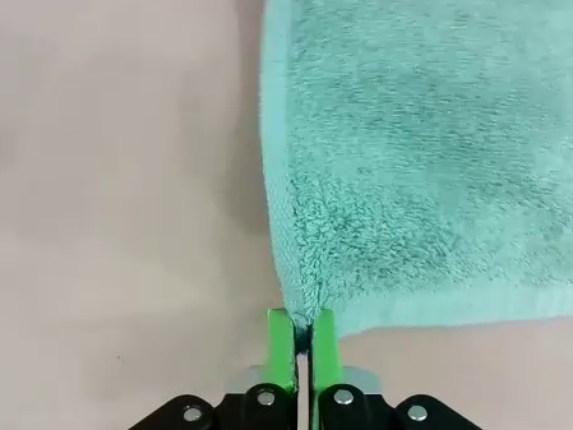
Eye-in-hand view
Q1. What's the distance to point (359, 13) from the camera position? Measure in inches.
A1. 4.8 inches.

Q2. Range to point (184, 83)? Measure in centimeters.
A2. 13.9 centimeters.

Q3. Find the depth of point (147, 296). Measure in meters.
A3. 0.166 meters.

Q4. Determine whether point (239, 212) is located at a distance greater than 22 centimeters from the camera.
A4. No.

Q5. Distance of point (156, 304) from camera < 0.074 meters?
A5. No.

